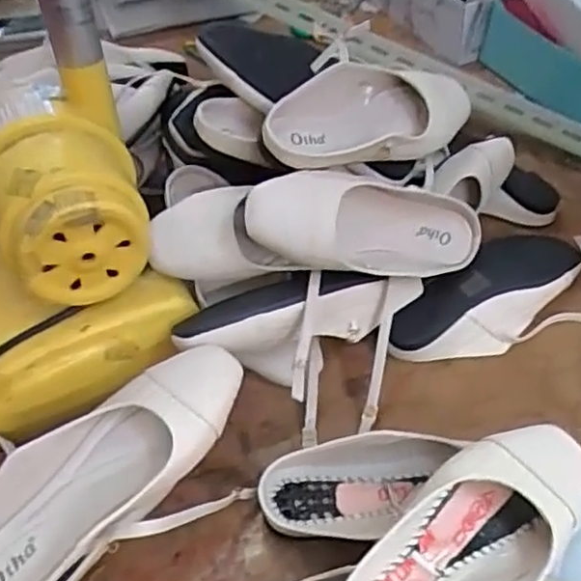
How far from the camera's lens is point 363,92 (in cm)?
59.9

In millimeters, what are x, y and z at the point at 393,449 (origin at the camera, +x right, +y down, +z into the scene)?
(81, 124, 504)

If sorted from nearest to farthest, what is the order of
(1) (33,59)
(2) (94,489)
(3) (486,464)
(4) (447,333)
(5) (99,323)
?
(3) (486,464)
(2) (94,489)
(5) (99,323)
(4) (447,333)
(1) (33,59)

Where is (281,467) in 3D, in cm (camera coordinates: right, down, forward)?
(-0.6, 13.4, 49.6)

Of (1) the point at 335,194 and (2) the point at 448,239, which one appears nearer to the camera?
(1) the point at 335,194

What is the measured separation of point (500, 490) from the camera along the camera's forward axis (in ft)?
1.448

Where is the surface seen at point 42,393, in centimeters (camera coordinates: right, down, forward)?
(-19.1, 8.0, 51.9)

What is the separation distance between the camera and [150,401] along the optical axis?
46.1cm

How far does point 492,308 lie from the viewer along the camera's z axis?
0.591 m

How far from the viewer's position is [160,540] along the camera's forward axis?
0.472 metres

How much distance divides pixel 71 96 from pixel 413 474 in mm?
401

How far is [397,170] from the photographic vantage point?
0.597 meters

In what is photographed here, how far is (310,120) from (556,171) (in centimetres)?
38.8

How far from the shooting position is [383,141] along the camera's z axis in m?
0.540

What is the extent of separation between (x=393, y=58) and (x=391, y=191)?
0.317 metres

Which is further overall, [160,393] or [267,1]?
[267,1]

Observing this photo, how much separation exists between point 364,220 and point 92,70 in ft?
0.820

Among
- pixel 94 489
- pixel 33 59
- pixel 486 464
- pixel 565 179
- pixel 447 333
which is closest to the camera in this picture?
pixel 486 464

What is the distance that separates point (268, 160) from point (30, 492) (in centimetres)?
31.6

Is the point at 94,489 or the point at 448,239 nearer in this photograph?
the point at 94,489

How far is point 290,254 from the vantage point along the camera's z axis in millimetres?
541

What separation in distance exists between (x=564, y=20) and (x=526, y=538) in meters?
0.638

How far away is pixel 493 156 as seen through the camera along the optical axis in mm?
678
